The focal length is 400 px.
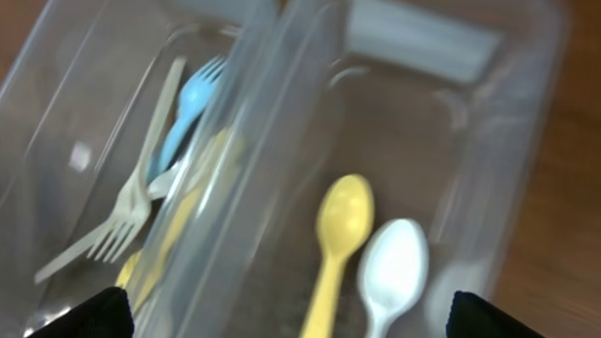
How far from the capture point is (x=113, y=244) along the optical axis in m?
0.28

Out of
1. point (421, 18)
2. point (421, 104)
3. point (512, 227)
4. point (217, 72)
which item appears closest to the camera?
point (421, 18)

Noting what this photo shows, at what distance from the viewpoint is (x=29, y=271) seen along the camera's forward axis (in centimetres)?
29.6

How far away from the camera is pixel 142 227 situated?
0.28 meters

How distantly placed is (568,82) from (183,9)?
29.5 cm

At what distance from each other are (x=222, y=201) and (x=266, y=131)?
6.2 centimetres

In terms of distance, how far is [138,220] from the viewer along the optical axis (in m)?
0.28

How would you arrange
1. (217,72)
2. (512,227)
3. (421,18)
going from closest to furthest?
(421,18), (512,227), (217,72)

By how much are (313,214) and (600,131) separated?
20.1 centimetres

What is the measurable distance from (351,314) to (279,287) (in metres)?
0.05

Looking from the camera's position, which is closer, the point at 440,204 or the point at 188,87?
the point at 440,204

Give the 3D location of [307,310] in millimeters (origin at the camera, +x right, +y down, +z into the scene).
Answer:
(5, 95, 267)

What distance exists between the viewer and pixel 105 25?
0.909ft

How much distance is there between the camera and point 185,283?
279 millimetres

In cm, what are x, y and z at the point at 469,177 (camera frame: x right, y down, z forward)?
(11.5, 0.6, 27.3)

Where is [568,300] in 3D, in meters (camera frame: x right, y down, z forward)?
(0.166, 0.082, 0.249)

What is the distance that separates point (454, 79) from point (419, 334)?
172 millimetres

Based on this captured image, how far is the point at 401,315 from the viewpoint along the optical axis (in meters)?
0.26

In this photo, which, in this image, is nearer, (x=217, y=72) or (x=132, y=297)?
(x=132, y=297)

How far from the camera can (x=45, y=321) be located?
286mm

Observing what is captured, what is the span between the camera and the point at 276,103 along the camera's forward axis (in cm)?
29.7

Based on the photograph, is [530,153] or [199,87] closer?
[530,153]

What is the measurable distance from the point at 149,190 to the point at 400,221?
0.18m
